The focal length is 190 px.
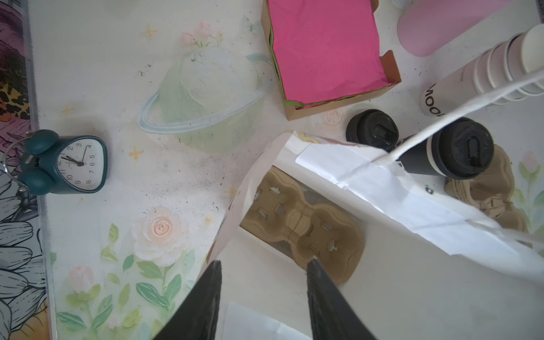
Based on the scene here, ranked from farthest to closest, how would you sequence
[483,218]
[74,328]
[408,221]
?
[74,328], [408,221], [483,218]

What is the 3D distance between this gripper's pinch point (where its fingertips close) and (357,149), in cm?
8.0

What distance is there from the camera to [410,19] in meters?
0.39

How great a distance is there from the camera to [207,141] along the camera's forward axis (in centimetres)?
35.6

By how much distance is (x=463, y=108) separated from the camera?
87mm

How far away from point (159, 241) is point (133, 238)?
0.138 ft

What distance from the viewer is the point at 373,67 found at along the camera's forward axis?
36.9 cm

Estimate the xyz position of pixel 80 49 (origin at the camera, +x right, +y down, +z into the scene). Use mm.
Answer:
(-334, -195, 343)

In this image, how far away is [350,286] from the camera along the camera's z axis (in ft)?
0.95

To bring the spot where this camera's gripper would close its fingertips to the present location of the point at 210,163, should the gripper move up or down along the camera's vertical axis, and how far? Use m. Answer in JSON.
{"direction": "up", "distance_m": 0.053}

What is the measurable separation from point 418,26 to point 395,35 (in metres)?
0.05

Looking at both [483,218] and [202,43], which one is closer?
[483,218]

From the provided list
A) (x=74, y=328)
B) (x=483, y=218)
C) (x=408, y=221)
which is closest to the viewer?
(x=483, y=218)

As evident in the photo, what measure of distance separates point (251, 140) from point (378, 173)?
27.0 cm

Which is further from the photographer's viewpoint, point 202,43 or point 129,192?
point 202,43

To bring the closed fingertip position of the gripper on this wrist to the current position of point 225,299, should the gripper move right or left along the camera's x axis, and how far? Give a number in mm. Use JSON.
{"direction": "left", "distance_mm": 34}

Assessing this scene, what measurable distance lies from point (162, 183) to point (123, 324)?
0.741 ft

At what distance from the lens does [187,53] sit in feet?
1.20

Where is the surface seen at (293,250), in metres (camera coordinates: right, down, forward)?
(0.045, 0.133, 0.316)

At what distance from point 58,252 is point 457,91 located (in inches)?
28.66

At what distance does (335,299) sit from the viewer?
6.8 cm

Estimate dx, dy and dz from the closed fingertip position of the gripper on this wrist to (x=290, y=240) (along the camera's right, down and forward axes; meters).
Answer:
(0.041, 0.066, 0.219)

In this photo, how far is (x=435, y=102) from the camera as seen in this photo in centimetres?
38.2

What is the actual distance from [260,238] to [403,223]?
0.714 feet

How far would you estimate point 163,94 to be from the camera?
13.93 inches

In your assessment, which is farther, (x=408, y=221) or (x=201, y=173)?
(x=201, y=173)

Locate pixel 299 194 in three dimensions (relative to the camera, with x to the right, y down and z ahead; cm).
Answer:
(5.5, 4.6, 32.1)
